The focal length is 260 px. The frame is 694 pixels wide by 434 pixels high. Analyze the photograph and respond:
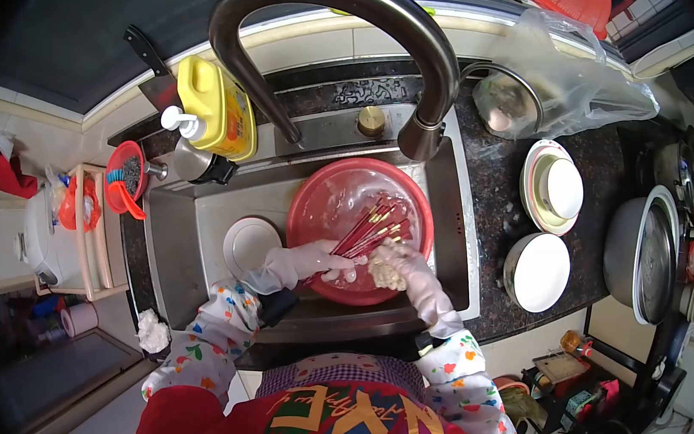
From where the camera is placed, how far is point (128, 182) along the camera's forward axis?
0.448 meters

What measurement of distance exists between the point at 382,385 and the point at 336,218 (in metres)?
0.388

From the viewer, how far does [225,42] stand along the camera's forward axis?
17.3 cm

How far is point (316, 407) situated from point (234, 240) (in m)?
0.571

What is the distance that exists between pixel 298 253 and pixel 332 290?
143 millimetres

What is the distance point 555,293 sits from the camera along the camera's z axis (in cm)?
37.8

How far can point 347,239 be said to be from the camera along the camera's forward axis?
49.0 cm

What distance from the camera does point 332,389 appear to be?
23.9cm

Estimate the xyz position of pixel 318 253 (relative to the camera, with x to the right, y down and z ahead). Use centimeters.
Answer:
(-5.1, 6.4, 46.4)

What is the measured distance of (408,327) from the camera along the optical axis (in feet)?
1.556

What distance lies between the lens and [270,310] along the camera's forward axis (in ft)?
1.291

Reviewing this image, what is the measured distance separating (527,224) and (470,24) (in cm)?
40.8

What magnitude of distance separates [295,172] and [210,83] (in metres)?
0.322

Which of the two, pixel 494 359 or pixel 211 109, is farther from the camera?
pixel 494 359

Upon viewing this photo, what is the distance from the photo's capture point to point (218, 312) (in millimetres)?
329

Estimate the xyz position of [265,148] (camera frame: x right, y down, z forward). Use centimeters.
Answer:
(-16.3, -13.7, 49.0)

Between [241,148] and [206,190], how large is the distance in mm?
365

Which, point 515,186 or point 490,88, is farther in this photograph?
point 515,186

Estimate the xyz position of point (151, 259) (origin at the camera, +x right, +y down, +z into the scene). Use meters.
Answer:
(-0.482, 0.098, 0.506)

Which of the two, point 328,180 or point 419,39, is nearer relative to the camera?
point 419,39

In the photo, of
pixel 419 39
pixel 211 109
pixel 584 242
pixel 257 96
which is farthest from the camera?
pixel 584 242

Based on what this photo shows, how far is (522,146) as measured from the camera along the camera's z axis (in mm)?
458

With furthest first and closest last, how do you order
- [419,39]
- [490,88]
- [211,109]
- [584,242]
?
1. [584,242]
2. [490,88]
3. [211,109]
4. [419,39]
